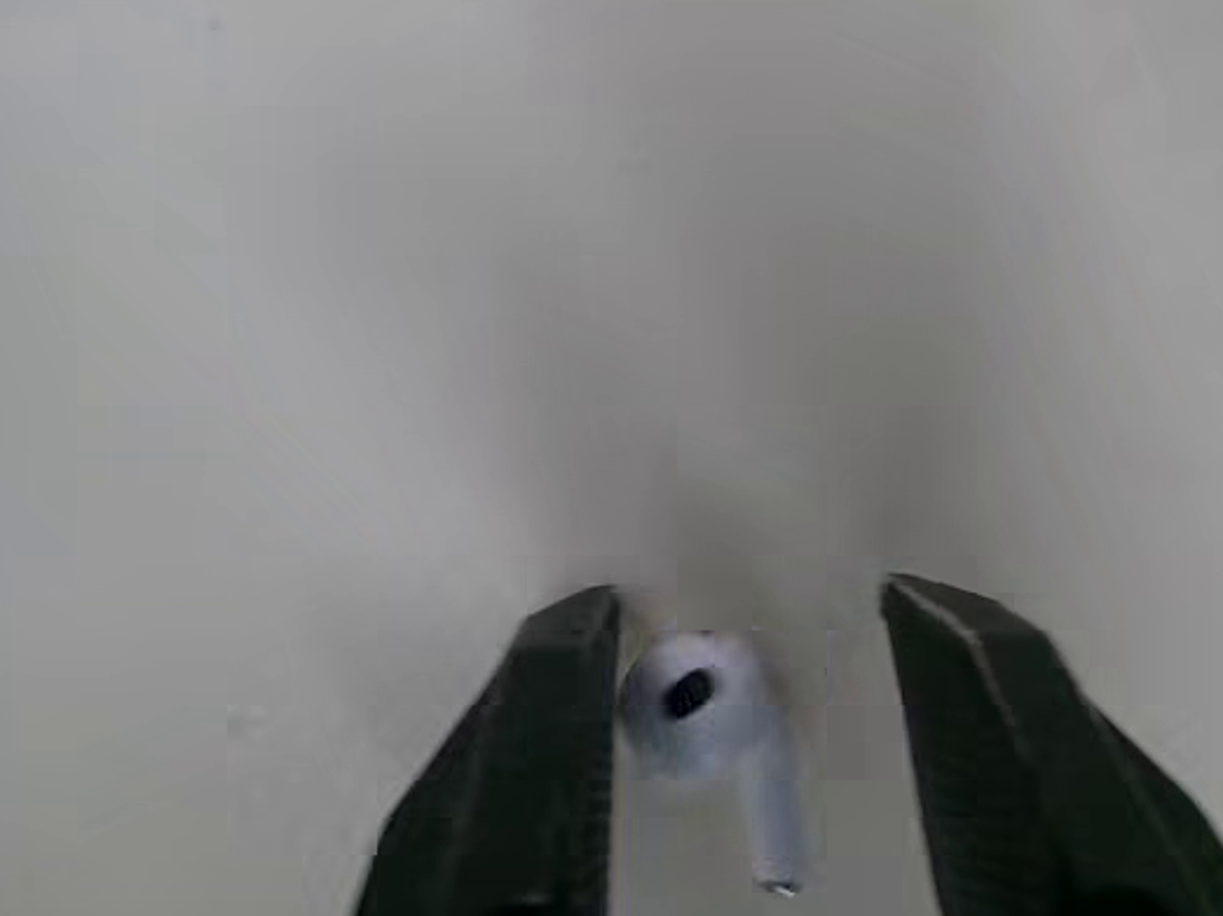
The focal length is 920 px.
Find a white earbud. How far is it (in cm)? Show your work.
Location: (701, 715)
Edge pixels: (665, 639), (783, 894)
Size in the image = √((783 - 665)² + (894 - 639)²) = 281 px
Actual size ≈ 3.2 cm
Distance = focal length × actual size / size in the image = 920 × 3.2 / 281 = 10.5 cm
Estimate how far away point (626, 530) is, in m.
0.100
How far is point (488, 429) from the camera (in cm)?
9.7
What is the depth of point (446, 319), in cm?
9.5
